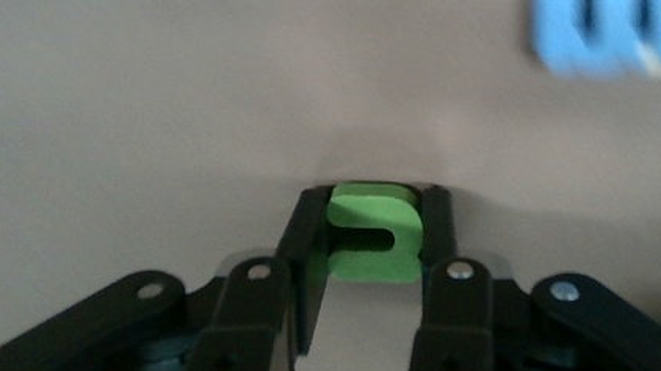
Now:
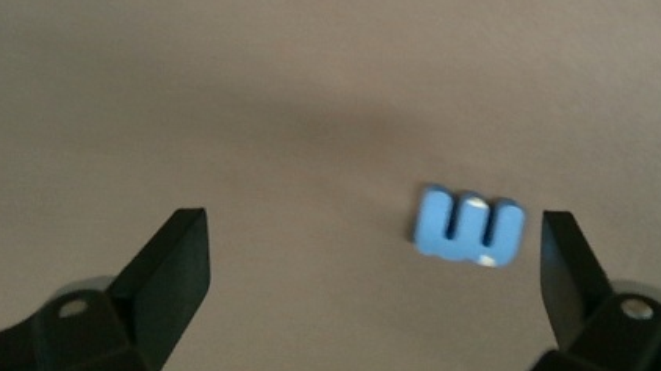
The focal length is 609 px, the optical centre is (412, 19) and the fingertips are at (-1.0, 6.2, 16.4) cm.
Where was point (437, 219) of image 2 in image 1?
[565, 9]
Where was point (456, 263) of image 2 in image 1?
[612, 84]
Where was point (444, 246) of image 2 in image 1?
[584, 48]
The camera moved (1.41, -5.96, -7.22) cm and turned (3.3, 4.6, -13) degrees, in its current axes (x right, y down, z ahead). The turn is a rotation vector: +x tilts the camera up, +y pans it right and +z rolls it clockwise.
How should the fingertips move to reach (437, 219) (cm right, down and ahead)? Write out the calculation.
In image 1: (565, 9)
Lens distortion: small
With the camera's turn undone = (565, 9) rotated by (-3.3, -4.6, 13) degrees = (509, 72)
Shift in y = 72 - 219 = -147 px
Pixels from centre = 72 - 19 = 53 px
Depth = (focal length · move down - pixels from centre · move ahead) / shift = (609 · (-5.96) - 53 · (-7.22)) / (-147) = (-3629.64 - (-382.66)) / (-147) = -3246.98 / (-147) = 22.1 cm
Right of the camera = (x - centre x) · depth / focal length = (437 - 412) · 22.1 / 609 = 0.9 cm
Down from the camera = (y - centre y) · depth / focal length = (219 - 19) · 22.1 / 609 = 7.3 cm
Offset = (right, down, depth) - fingertips = (0.9, 7.3, 22.1) - (-1.0, 6.2, 16.4) = (1.9, 1.1, 5.7) cm
If I closed now, would that point be between the fingertips? no
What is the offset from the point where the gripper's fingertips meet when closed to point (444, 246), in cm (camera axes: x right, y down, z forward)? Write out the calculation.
In image 1: (584, 48)
Lens distortion: small
With the camera's turn undone = (584, 48) rotated by (-3.3, -4.6, 13) degrees = (519, 114)
Shift in y = 114 - 246 = -132 px
Pixels from centre = 114 - 19 = 95 px
Depth = (focal length · move down - pixels from centre · move ahead) / shift = (609 · (-5.96) - 95 · (-7.22)) / (-132) = (-3629.64 - (-685.9)) / (-132) = -2943.74 / (-132) = 22.3 cm
Right of the camera = (x - centre x) · depth / focal length = (444 - 412) · 22.3 / 609 = 1.2 cm
Down from the camera = (y - centre y) · depth / focal length = (246 - 19) · 22.3 / 609 = 8.3 cm
Offset = (right, down, depth) - fingertips = (1.2, 8.3, 22.3) - (-1.0, 6.2, 16.4) = (2.2, 2.1, 5.9) cm
If I closed now, would that point be between the fingertips? no
